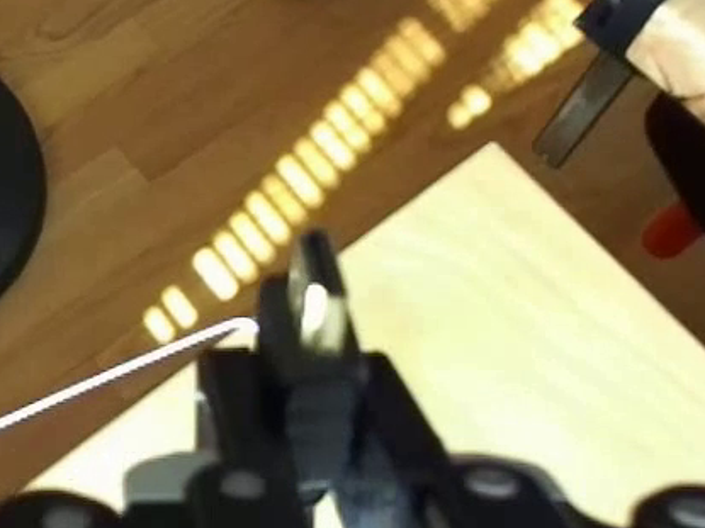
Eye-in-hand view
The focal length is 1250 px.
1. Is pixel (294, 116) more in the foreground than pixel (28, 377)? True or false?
False
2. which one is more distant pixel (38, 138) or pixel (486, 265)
pixel (38, 138)
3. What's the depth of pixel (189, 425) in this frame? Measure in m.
0.38
